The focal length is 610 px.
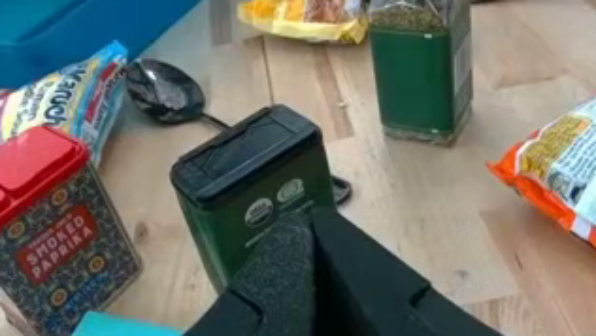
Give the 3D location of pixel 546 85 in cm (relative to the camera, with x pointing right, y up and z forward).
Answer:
(14.5, 4.9, 36.8)

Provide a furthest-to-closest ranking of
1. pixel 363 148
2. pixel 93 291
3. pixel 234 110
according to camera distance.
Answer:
1. pixel 234 110
2. pixel 363 148
3. pixel 93 291

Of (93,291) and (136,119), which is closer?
(93,291)

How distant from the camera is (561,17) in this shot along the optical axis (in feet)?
1.383

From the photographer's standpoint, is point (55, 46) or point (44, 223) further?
point (55, 46)

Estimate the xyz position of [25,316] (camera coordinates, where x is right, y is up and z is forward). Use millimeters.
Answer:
(-120, -65, 263)

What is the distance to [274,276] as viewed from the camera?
3.08 inches

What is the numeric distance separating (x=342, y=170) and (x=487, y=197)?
7.8 cm

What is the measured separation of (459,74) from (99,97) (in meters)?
0.213

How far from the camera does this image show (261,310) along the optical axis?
0.069 m

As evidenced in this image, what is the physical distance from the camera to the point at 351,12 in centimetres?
43.9

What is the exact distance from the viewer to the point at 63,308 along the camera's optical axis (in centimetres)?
27.6

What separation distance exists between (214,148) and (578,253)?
0.536 feet

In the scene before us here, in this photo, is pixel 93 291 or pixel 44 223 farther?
pixel 93 291

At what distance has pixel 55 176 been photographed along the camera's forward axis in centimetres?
25.2

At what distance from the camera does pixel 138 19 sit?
486 mm

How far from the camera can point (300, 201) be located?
9.77 inches

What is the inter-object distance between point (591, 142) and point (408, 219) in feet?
0.290

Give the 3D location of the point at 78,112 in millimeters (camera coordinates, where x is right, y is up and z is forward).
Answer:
(-130, 33, 350)

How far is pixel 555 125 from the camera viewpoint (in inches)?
11.10

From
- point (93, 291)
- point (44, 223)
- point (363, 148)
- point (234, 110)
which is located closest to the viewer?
point (44, 223)

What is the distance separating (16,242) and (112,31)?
0.256 meters

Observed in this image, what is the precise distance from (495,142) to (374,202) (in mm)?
76
